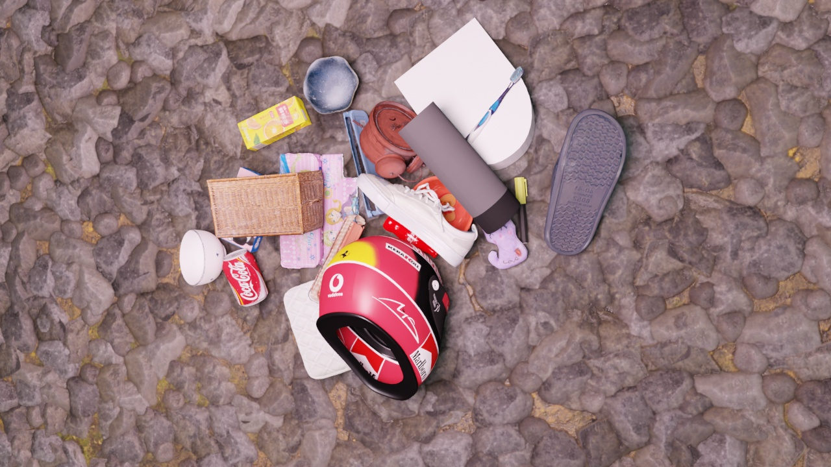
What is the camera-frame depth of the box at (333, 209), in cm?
118.7
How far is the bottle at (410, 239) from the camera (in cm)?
115.2
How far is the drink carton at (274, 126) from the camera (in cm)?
119.0
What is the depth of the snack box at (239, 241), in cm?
121.6
